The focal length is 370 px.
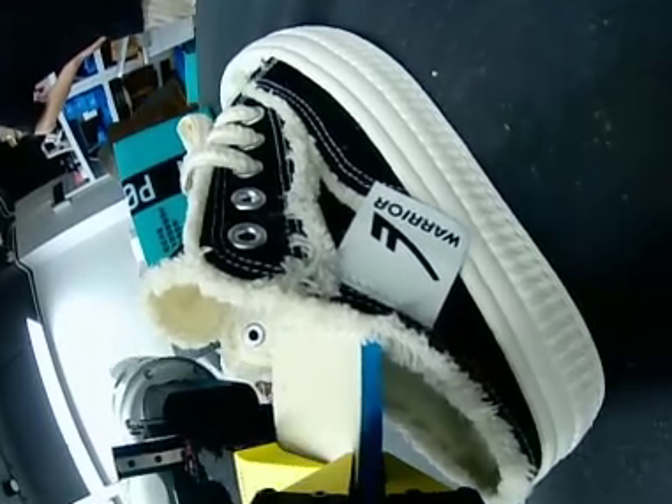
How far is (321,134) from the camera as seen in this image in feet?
0.445

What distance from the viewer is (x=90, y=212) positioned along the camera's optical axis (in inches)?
97.31

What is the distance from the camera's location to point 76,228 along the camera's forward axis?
94.79 inches

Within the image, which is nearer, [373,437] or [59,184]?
[373,437]

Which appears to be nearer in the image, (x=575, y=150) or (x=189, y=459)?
(x=575, y=150)

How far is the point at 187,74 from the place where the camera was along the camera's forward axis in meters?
1.263

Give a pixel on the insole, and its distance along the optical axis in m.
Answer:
(321, 383), 0.118 m

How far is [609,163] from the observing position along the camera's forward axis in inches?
3.19

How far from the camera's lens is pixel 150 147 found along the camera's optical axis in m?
0.432

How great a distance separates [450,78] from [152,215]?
376mm

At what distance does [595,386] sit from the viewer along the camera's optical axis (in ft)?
0.304

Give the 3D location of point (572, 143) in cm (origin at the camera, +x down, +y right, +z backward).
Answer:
(-3.5, 6.8, -9.0)

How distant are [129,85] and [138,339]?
178.4 cm

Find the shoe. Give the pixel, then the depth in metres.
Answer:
(443, 268), 0.107 metres

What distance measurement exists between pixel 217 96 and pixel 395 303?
42.7 centimetres

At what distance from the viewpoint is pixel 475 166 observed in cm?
12.5

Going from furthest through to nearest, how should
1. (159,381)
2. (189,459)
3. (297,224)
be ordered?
(159,381) → (189,459) → (297,224)

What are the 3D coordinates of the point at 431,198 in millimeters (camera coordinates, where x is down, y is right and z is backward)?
(-18, 31, -117)

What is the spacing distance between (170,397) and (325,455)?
0.423 feet
